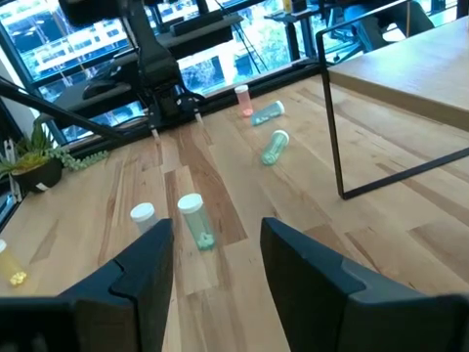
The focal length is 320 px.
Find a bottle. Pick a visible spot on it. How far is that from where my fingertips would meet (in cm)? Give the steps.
Where the fingertips would meet: pixel (223, 230), depth ≈ 10.9 cm
Bottle: pixel (191, 206), depth ≈ 32.8 cm
Ahead = object depth - fingertip depth = 32.8 - 10.9 = 21.9 cm
Right of the fingertips ≈ -1.2 cm
Down from the fingertips ≈ 1.3 cm
Straight-line distance = sqrt(ahead^2 + right^2 + down^2) = sqrt(21.9^2 + (-1.2)^2 + 1.3^2) = 22.0 cm
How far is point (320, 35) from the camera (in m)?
0.272
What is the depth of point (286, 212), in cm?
36.3
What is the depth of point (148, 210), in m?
0.345
